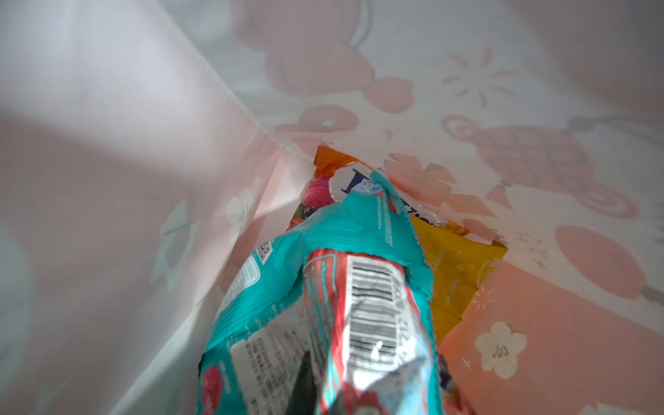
**Question:** I'd like to know how much farther pixel (254,359) is than pixel (351,372) from where the camera is.
**Answer:** My estimate is 2.3 cm.

**Question:** Now find how far pixel (349,396) is from pixel (347,339).
**Answer:** I get 1.3 cm.

**Question:** Pixel (347,339) — depth?
**Answer:** Around 6.9 cm.

**Question:** Where along the depth axis is pixel (347,391), counting from the camera?
**Answer:** About 6.3 cm.

**Question:** Estimate the real-world distance between pixel (254,359) and pixel (367,273).
**Answer:** Best guess: 5.3 cm.

**Question:** How far is pixel (367,273) from me, looking through this camera?
**Answer:** About 8.0 cm.

**Question:** Camera-to-pixel (289,385) range?
**Answer:** Looks like 7.9 cm.

